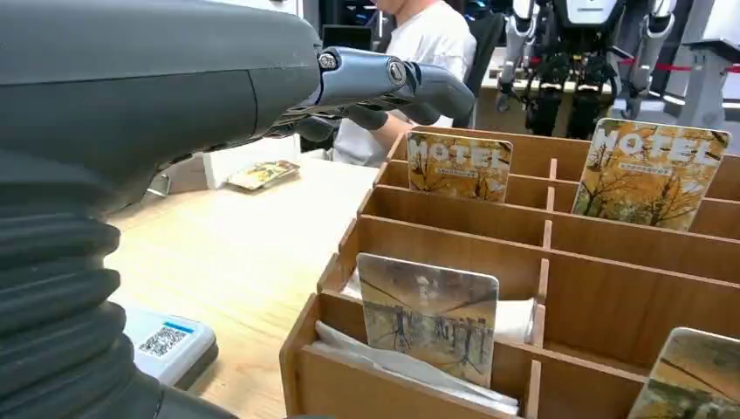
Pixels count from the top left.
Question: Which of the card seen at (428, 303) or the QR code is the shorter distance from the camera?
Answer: The card

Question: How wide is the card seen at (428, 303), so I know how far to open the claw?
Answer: Approx. 52 mm

